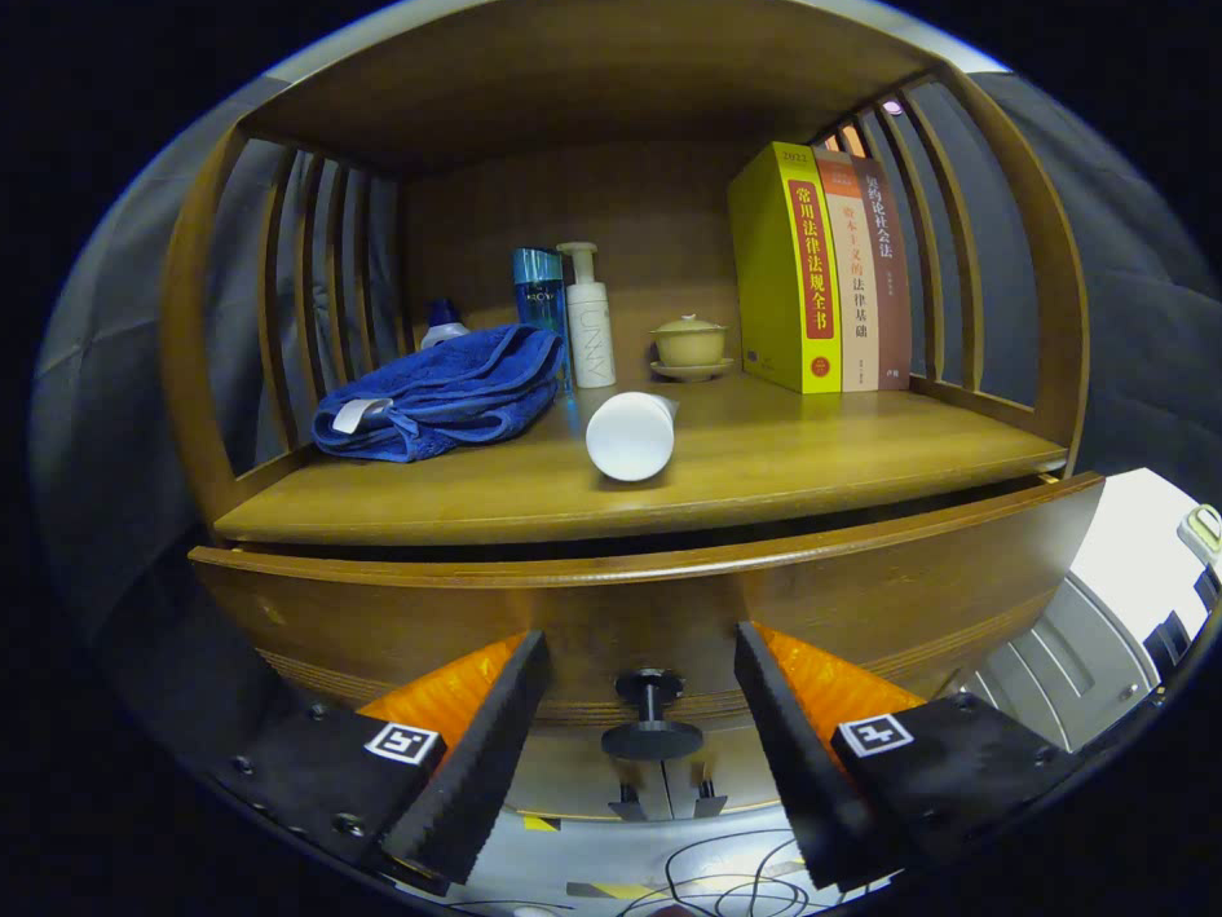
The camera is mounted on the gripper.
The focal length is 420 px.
> Give me the width of the cup near [632, 423], please.
Options: 3.8 centimetres | 2.2 centimetres
3.8 centimetres
> Which of the cup near [632, 423] or the blue towel near [471, 388] is the shorter distance from the camera?
Options: the cup | the blue towel
the cup
> How far off is the white pump bottle near [586, 294] from whoever took this picture?
Options: 22.1 centimetres | 41.7 centimetres
41.7 centimetres
> Taking depth into account, what's the distance between the cup near [632, 423] and the white pump bottle near [586, 294]?
Options: 128.3 centimetres | 63.0 centimetres | 261.3 centimetres | 30.9 centimetres
30.9 centimetres
